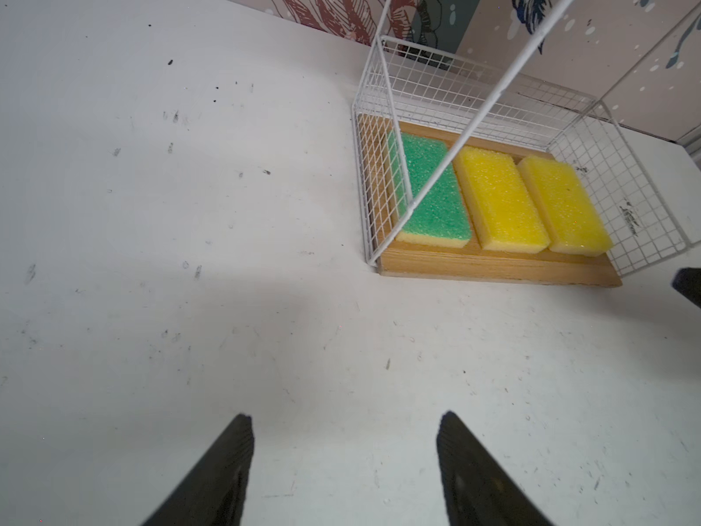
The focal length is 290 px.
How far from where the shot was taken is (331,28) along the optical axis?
0.439m

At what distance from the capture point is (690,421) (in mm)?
300

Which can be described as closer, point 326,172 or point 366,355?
point 366,355

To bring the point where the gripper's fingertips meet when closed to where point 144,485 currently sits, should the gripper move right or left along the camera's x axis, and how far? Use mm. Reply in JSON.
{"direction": "left", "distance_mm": 111}

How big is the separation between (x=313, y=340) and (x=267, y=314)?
39 mm

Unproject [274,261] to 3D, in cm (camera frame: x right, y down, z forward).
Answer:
(-6.3, -0.2, 24.1)

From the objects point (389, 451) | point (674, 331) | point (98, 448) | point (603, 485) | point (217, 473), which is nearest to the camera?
point (217, 473)

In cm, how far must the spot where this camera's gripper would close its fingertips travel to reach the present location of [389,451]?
13.5

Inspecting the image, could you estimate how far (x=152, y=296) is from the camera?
0.667 ft

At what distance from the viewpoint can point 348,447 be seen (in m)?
0.200

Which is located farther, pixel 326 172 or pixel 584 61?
pixel 584 61

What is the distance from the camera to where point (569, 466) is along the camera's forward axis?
24.3cm

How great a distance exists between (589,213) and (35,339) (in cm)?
50.3

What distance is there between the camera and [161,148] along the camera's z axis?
0.835ft

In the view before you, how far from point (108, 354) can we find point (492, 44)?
2.011 feet

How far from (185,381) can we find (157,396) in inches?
0.66

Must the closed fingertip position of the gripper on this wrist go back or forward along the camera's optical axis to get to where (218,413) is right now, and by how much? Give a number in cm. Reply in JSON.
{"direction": "forward", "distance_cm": 9.2}

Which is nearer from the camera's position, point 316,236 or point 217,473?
point 217,473

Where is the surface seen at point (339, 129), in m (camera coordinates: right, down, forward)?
(-0.013, -0.142, 0.332)

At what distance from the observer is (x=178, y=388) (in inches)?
7.32

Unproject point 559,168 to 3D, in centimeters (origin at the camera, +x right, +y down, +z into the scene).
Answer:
(25.8, -11.0, 37.1)

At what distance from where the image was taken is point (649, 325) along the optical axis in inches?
13.58

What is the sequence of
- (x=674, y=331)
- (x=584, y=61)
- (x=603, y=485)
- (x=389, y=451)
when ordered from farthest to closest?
(x=584, y=61) → (x=674, y=331) → (x=603, y=485) → (x=389, y=451)

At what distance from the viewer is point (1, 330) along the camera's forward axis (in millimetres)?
171

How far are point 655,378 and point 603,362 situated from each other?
0.211 ft

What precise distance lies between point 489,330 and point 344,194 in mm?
181

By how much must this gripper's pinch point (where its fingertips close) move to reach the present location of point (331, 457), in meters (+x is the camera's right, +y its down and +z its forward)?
(-0.010, 0.069, 0.099)
